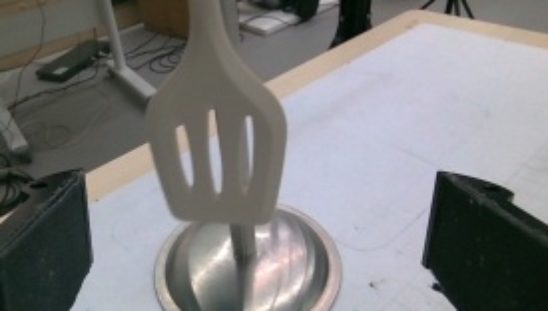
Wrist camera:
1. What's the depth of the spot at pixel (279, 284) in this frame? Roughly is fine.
roughly 13 in
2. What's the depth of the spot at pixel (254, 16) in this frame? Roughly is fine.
roughly 100 in
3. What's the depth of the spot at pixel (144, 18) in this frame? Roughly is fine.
roughly 100 in
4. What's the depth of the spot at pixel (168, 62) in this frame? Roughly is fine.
roughly 86 in
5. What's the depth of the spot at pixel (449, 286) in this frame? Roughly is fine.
roughly 4 in
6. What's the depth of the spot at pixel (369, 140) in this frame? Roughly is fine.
roughly 19 in
